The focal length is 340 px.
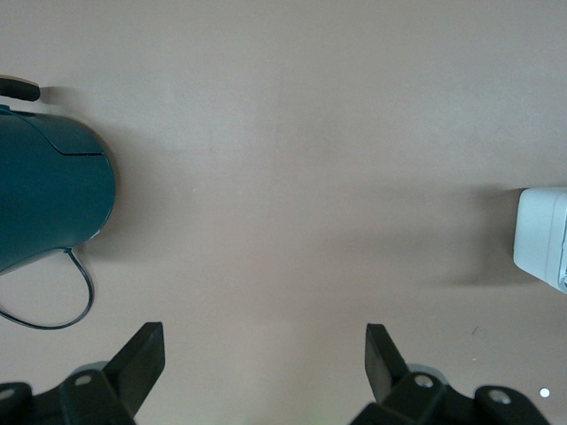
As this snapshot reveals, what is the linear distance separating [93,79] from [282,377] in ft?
2.08

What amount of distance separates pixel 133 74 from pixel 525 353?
863 millimetres

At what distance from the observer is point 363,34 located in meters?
0.55

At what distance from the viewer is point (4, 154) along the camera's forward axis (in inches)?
15.26

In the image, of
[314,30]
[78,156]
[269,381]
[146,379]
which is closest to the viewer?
[146,379]

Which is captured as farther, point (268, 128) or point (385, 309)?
point (385, 309)

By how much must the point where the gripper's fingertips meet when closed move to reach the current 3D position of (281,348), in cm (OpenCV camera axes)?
(0.1, 18.8, 48.5)

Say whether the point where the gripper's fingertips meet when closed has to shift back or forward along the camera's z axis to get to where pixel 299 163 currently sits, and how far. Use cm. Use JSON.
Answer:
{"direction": "forward", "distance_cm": 42.4}

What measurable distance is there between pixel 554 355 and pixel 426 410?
739mm

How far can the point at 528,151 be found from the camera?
0.57 meters

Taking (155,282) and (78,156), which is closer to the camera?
(78,156)

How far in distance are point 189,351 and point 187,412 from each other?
0.437 feet

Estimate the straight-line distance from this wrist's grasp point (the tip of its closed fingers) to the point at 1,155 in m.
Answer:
0.40

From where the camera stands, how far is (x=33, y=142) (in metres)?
0.44

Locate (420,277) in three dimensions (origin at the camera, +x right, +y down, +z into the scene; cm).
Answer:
(24.1, 11.0, 61.6)

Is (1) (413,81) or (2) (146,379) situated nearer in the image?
(2) (146,379)

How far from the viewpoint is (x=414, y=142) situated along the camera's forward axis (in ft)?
1.89

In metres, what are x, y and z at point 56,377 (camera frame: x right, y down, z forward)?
(-0.457, 0.321, 0.676)

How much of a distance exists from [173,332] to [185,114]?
402 mm

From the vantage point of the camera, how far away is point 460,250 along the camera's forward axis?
1.985ft

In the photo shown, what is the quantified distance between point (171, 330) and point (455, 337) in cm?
53.4

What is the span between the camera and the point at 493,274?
0.61m

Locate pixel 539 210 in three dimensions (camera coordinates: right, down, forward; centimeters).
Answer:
(38.9, -0.9, 52.2)

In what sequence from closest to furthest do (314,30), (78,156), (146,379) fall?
(146,379)
(78,156)
(314,30)

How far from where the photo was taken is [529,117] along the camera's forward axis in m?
0.56

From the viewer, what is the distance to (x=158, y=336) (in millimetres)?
147

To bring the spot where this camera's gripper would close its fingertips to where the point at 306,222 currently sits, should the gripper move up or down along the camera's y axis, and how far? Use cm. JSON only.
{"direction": "up", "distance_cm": 5.1}
